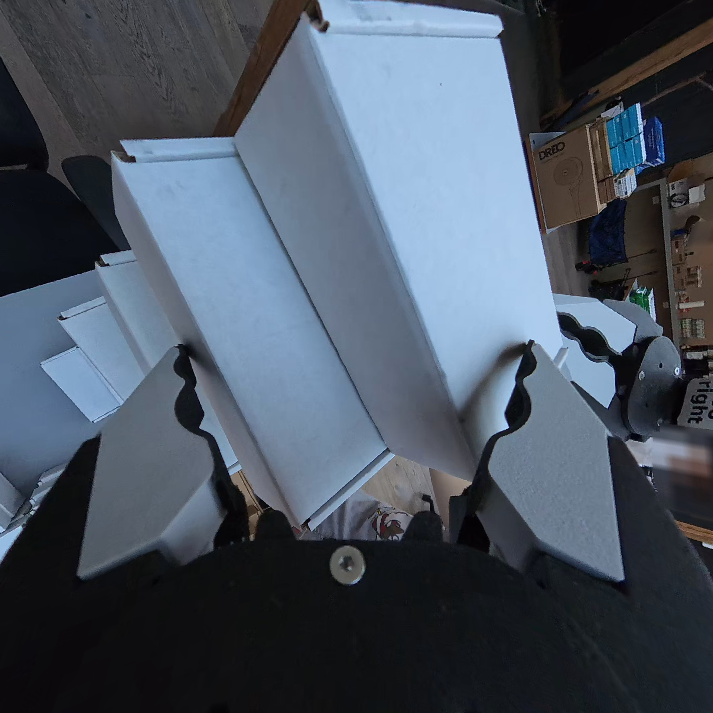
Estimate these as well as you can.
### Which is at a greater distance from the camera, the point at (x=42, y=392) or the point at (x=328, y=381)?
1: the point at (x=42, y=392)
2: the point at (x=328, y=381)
1

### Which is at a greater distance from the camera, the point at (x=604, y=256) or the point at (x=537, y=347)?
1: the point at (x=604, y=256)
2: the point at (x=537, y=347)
1

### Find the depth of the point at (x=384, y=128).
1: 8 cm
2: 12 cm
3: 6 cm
1

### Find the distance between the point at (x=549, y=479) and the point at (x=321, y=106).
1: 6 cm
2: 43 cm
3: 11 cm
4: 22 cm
3

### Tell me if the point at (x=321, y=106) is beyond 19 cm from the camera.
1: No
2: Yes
1

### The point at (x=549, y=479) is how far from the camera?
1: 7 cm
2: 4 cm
1

